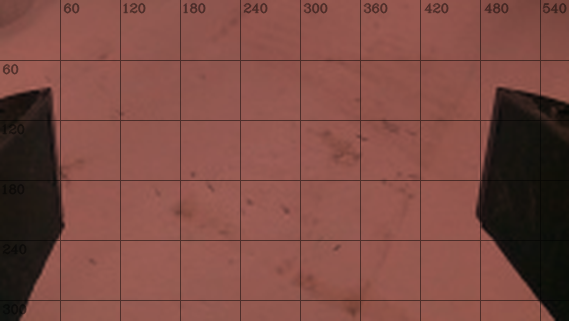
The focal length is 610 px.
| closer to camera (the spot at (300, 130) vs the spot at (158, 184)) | The spot at (158, 184) |
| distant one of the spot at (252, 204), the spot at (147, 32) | The spot at (147, 32) |
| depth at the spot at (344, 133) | 27.6 centimetres |
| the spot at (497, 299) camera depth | 22.9 centimetres |
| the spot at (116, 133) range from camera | 25.1 centimetres |
